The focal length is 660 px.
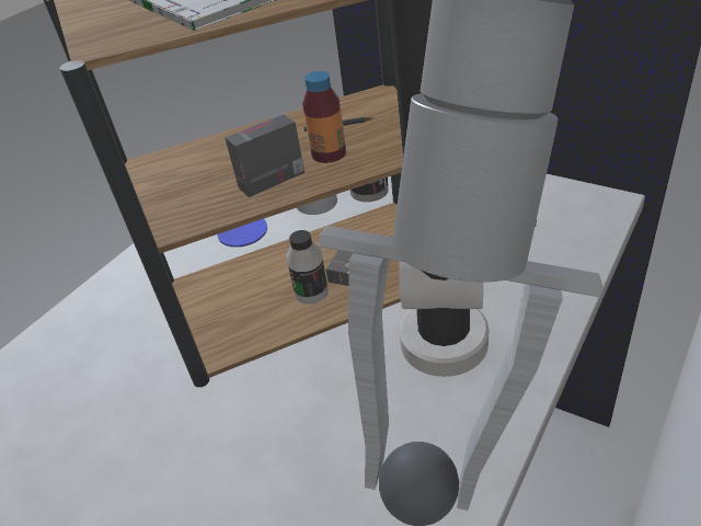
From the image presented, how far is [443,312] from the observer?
2.664ft

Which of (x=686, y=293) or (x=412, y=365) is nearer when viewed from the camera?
(x=412, y=365)

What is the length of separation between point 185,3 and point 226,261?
1.565 feet

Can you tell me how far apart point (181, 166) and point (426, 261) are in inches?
27.10

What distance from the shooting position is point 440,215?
252 millimetres

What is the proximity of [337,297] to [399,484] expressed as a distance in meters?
0.669

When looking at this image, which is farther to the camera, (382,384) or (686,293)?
(686,293)

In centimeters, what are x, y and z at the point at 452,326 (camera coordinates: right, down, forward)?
(12.9, 7.9, 82.9)

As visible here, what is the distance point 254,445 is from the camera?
0.815m

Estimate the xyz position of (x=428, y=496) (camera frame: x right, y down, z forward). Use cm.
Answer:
(3.7, 11.2, 31.5)

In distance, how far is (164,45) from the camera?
0.634 meters

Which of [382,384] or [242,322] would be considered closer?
[382,384]

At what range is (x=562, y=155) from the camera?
1.394 metres

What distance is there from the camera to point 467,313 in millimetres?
836

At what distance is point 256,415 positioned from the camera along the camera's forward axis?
2.783 ft

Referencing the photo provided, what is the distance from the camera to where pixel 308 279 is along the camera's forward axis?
37.36 inches

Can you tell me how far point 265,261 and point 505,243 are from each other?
835 mm
